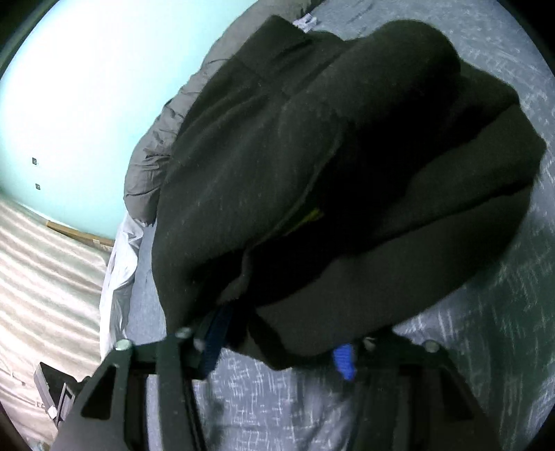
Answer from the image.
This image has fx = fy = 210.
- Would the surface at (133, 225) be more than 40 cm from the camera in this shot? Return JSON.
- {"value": true}
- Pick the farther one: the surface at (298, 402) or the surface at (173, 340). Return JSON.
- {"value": "surface at (298, 402)"}
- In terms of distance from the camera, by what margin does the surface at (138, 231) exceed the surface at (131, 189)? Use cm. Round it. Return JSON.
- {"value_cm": 30}
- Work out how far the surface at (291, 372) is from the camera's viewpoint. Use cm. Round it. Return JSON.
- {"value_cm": 12}
